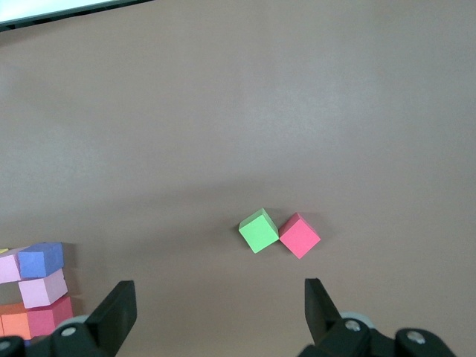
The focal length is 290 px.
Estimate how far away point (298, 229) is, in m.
0.57
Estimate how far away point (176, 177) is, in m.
0.64
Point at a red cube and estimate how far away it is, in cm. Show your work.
Position in the image: (300, 235)
Opposite edges: (286, 247), (309, 225)
Size in pixels = sqrt((309 - 286)**2 + (247 - 225)**2) = 32 px
Real size ~ 6.4 cm
Depth = focal length * real size / size in pixels = 290 * 6.4 / 32 = 58.0 cm
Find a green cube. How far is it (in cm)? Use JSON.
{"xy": [258, 230], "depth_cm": 57.8}
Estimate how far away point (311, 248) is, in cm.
63.5
